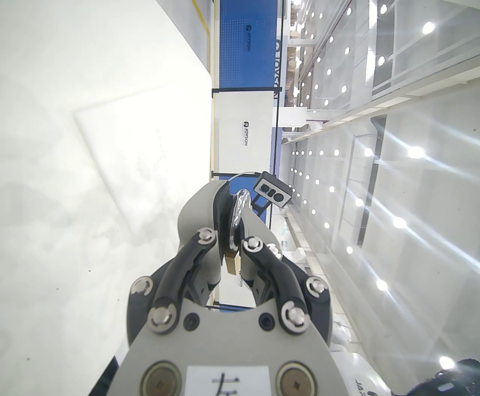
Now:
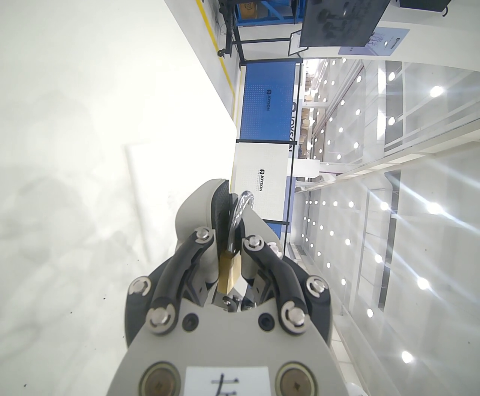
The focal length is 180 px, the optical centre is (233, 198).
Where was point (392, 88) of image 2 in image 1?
[383, 23]
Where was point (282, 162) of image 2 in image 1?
[267, 112]
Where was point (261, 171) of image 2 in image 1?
[246, 123]
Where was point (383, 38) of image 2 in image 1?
out of view
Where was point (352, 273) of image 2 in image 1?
[335, 217]
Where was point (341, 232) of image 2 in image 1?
[326, 180]
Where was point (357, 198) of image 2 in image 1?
[342, 146]
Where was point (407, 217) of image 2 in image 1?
[389, 162]
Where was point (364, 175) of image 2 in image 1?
[351, 122]
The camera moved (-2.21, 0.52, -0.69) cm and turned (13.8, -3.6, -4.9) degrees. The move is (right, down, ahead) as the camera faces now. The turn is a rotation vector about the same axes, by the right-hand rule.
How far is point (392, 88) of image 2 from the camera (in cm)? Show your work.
Same point in image 1: (383, 23)
Lens distortion: too large to triangulate
Estimated depth ≈ 352.1 cm
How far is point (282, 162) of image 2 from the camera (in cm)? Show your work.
Same point in image 1: (267, 112)
Lens distortion: small
With the camera's turn undone = (267, 112) rotated by (-13.8, 3.6, 4.9) degrees = (281, 163)
Shift in x = 281 - 282 = -1 px, too small to triangulate
Estimated depth ≈ 316.7 cm
